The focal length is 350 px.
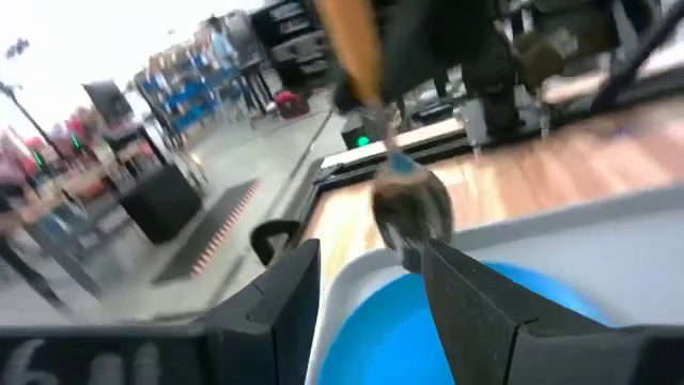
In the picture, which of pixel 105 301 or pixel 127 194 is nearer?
pixel 105 301

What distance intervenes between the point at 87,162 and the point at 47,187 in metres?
0.45

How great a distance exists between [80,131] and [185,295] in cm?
230.3

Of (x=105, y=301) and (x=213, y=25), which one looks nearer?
(x=105, y=301)

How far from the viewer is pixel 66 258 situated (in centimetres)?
277.7

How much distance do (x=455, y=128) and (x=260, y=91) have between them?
5323 mm

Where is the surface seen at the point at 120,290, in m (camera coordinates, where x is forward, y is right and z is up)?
(2.702, -1.766, -0.747)

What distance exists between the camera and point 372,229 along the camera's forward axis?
54.4 centimetres

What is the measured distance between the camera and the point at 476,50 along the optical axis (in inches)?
6.98

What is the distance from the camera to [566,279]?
33.5cm

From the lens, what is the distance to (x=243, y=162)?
4.34m

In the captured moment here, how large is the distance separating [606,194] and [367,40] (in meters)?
0.40

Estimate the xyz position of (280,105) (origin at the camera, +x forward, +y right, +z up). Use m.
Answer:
(5.253, -0.968, 1.368)

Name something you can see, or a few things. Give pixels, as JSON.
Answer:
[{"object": "silver bowl", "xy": [412, 209]}]

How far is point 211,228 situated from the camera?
3.03 meters

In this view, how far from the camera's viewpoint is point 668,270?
303 mm

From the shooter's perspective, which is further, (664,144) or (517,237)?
(664,144)

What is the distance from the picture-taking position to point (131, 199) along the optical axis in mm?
2939
